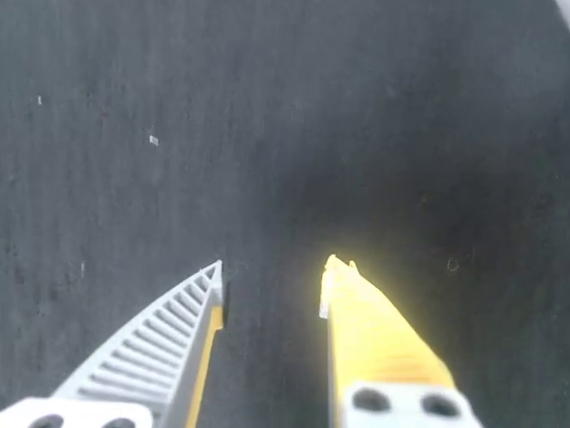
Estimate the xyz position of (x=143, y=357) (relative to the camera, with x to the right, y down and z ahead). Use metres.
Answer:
(-0.031, 0.031, 0.090)

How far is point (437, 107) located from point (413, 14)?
4.1cm

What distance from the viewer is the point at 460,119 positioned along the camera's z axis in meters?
0.185

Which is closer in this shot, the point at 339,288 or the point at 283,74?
the point at 339,288

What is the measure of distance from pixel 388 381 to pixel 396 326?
20mm

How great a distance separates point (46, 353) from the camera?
0.558 ft

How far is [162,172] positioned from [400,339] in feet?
0.382

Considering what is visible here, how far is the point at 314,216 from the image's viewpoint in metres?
0.180

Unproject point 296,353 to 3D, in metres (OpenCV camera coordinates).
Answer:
(0.005, 0.061, 0.184)

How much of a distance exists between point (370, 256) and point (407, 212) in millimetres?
26

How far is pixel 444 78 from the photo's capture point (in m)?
0.183

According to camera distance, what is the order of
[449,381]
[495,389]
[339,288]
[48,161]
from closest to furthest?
[449,381] → [339,288] → [48,161] → [495,389]

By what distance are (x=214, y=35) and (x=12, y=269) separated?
126mm

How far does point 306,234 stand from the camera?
0.593 feet

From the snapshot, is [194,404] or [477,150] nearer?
[194,404]

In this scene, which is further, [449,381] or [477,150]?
[477,150]

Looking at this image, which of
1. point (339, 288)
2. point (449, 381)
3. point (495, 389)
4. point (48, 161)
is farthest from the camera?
point (495, 389)

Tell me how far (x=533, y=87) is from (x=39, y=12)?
21.1 centimetres

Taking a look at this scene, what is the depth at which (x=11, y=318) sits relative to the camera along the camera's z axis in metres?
0.167

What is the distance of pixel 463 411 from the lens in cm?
7.4

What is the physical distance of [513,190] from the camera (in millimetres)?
191

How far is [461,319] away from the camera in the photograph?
0.631 ft

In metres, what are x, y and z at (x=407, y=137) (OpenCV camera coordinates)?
(0.053, -0.034, 0.183)
